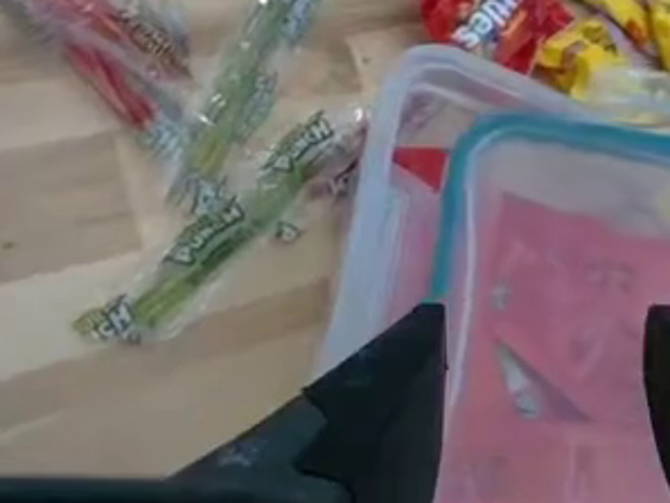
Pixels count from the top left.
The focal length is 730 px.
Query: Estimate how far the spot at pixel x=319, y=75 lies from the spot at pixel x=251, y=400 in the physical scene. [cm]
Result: 13.7 cm.
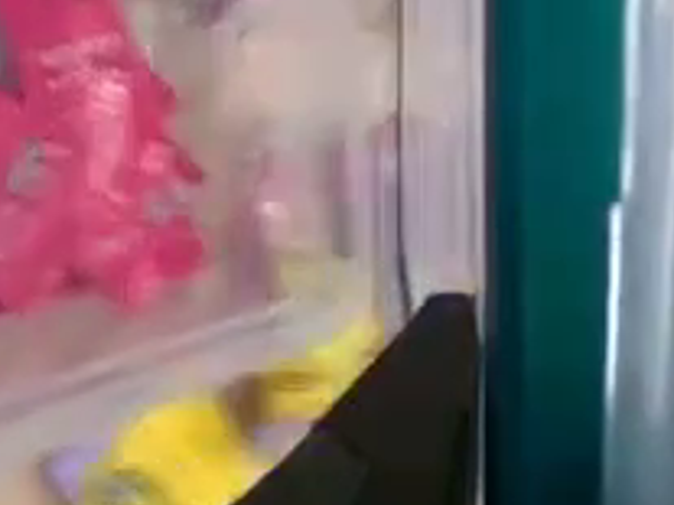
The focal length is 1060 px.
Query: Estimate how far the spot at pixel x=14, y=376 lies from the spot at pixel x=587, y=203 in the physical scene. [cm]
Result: 24.3 cm.
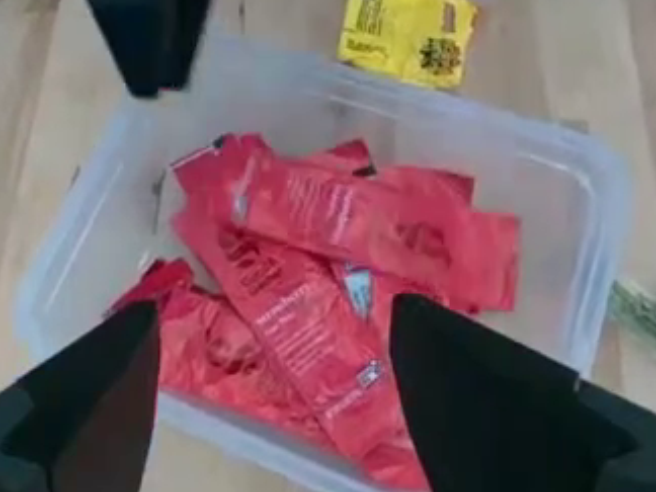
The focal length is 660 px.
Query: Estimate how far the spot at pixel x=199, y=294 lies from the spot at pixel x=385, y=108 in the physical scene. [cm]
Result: 15.1 cm.
